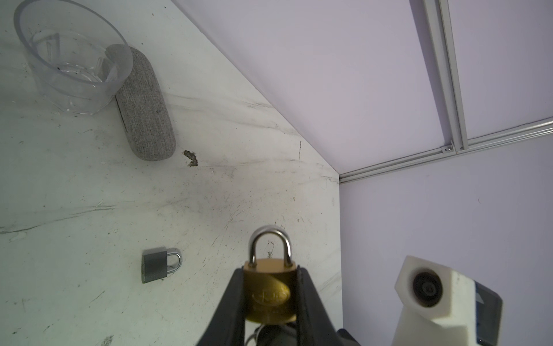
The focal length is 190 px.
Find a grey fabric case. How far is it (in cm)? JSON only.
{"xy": [145, 116], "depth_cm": 27.1}
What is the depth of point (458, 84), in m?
0.443
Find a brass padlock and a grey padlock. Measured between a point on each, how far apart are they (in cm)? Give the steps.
Brass padlock: at (269, 274), depth ~ 8.5 cm
Grey padlock: at (156, 269), depth ~ 25.9 cm
Offset in the image plane ~ 17.2 cm
Depth offset = 25.9 - 8.5 = 17.4 cm
Total distance = sqrt(offset in the image plane**2 + depth offset**2) = sqrt(17.2**2 + 17.4**2) = 24.5 cm
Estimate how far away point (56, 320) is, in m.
0.196
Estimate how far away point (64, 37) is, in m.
0.214
